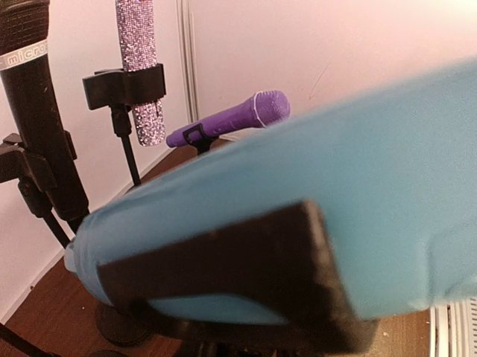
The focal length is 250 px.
Q: Tell me whether the purple microphone sits left of the fingers.
Options: No | Yes
A: Yes
